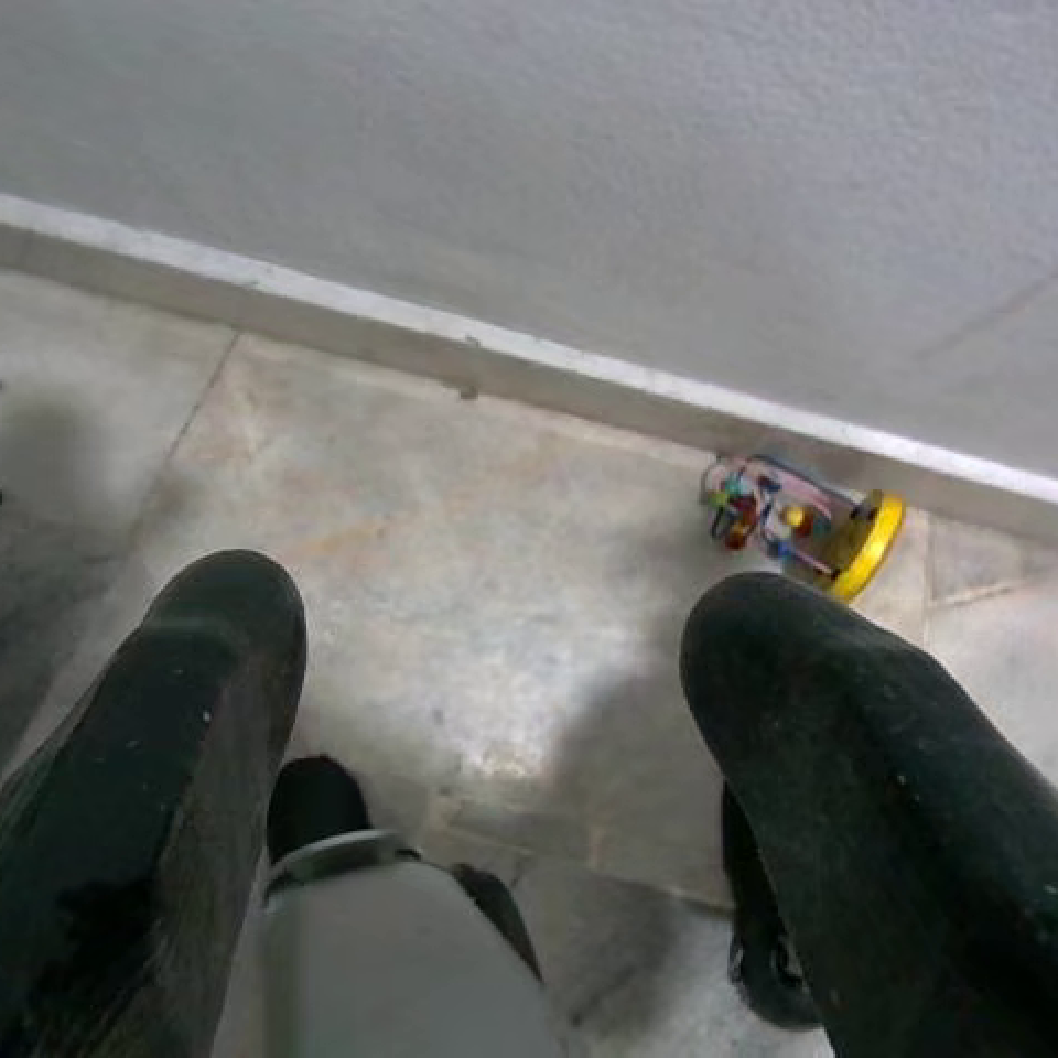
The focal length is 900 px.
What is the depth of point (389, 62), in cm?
36.3
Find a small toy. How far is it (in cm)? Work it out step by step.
Pixel: (829, 538)
Endpoints: (706, 473), (884, 555)
Apparent span = √((884 - 706)² + (555 - 473)²) = 196 px
Physical span ≈ 13.8 cm
Depth = focal length × physical span / apparent span = 900 × 13.8 / 196 = 63.4 cm
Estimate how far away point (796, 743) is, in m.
0.079
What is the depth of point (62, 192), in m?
0.548
